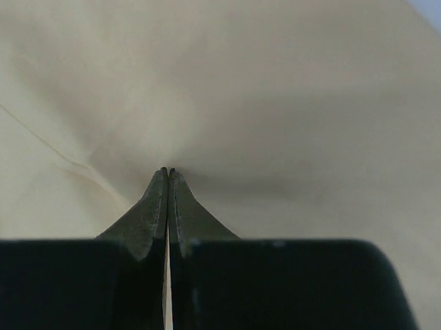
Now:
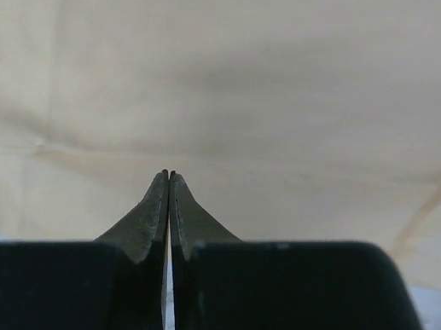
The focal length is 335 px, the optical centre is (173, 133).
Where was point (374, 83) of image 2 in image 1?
out of view
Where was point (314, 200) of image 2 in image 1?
out of view
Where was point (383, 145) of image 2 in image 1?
out of view
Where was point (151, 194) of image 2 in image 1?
on the gripper
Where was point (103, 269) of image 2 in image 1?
on the gripper
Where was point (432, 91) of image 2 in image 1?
out of view
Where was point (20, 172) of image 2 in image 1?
out of view
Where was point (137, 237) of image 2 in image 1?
on the gripper
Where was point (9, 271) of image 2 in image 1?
on the gripper
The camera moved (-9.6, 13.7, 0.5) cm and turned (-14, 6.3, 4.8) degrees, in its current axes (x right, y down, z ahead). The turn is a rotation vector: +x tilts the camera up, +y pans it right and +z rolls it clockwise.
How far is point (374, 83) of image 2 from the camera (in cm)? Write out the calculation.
Same point in image 1: out of view, so can't triangulate
Depth by eye ≈ 20.6 cm
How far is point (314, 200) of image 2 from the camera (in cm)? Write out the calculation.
Same point in image 1: out of view, so can't triangulate
Depth by eye ≈ 24.3 cm
